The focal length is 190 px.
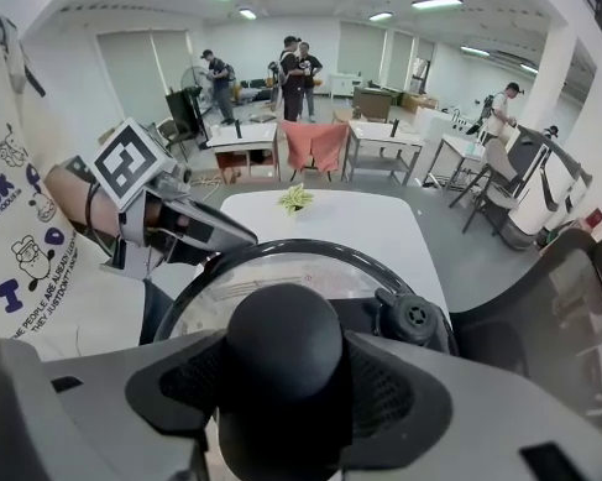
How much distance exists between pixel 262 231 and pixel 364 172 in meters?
2.05

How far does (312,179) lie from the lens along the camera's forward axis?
2005 mm

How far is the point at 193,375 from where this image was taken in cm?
6.9

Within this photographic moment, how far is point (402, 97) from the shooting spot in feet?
15.46

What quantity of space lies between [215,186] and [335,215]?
183.8 cm

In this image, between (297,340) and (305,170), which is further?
(305,170)

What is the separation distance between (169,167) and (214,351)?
0.560 feet

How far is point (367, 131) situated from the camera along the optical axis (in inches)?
65.06

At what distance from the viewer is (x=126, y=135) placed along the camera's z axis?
0.383 ft

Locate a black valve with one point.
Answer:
(414, 317)

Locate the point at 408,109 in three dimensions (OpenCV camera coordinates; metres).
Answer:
(3.372, -4.017, 4.704)

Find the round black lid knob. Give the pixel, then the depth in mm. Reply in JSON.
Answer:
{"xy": [286, 346], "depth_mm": 89}

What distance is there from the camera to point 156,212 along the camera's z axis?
0.499ft

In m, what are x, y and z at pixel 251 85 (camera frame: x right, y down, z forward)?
(-1.421, -4.678, 4.587)

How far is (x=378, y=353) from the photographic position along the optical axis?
75 millimetres

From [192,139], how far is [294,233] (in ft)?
13.25

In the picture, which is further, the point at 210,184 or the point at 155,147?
the point at 210,184

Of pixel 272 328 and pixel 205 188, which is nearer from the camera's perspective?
pixel 272 328

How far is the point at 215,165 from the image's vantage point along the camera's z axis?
8.292ft
